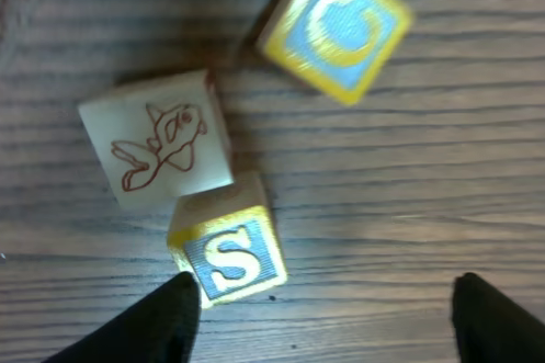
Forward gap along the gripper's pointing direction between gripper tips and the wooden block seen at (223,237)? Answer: ~1.3cm
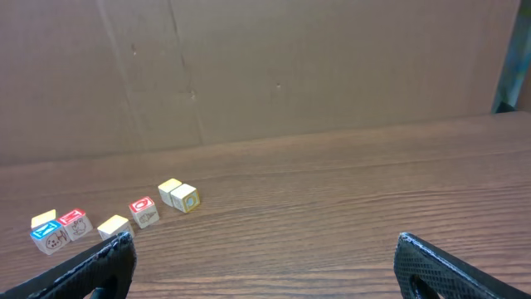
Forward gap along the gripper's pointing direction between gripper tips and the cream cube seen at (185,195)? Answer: ~27.0cm
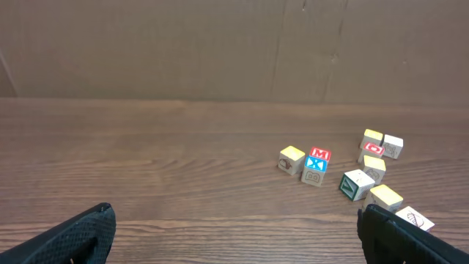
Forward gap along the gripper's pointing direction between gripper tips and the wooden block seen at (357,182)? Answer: ~19.2cm
